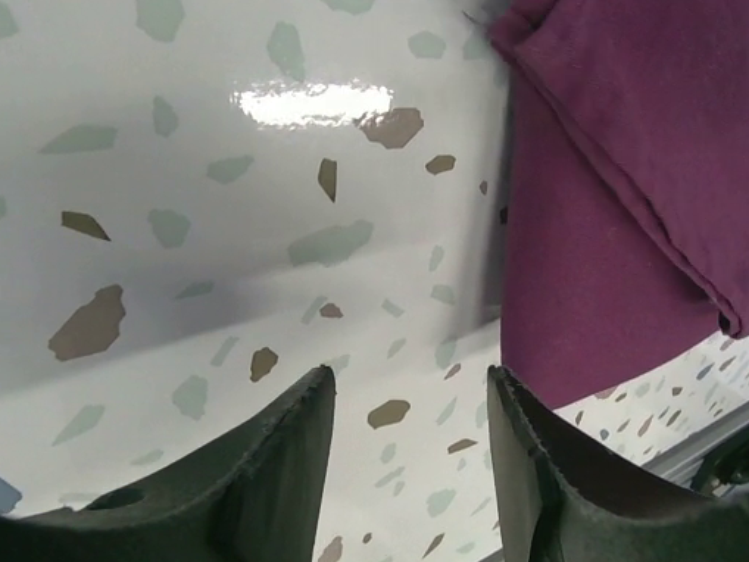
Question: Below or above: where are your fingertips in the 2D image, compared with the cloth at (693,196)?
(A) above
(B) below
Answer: (B) below

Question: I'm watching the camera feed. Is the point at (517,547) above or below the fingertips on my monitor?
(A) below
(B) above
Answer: (A) below

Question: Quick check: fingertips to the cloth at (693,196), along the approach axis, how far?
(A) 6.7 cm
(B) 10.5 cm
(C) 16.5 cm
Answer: (A) 6.7 cm

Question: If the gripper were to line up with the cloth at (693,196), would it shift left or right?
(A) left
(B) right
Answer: (B) right

